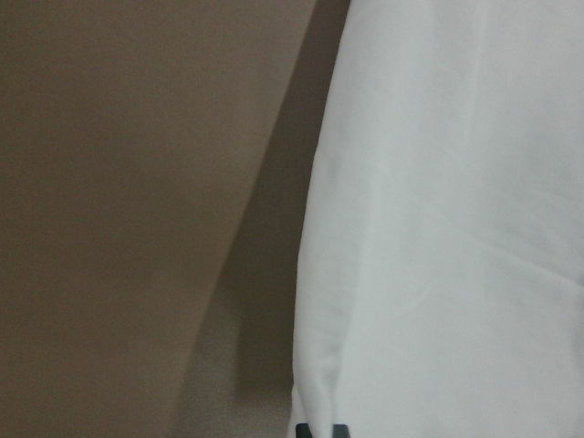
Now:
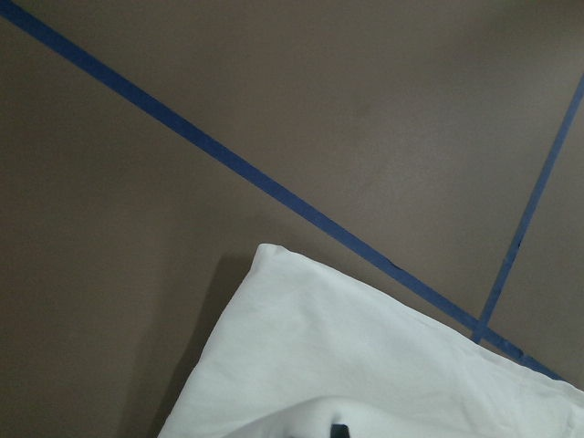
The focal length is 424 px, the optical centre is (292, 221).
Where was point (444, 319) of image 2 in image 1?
out of view
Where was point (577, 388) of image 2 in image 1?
out of view
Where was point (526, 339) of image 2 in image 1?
out of view
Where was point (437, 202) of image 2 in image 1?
out of view
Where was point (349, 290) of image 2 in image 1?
out of view
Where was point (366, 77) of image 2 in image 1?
out of view
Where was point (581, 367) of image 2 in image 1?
out of view
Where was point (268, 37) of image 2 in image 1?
out of view
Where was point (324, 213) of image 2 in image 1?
out of view
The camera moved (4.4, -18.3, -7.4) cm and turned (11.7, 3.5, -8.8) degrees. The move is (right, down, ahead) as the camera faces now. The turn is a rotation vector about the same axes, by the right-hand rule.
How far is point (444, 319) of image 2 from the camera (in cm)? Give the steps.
Match in image 1: out of view, so can't triangulate
Depth by eye ≈ 32.4 cm
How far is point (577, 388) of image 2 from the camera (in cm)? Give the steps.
Match in image 1: out of view, so can't triangulate
Depth by eye ≈ 37.0 cm
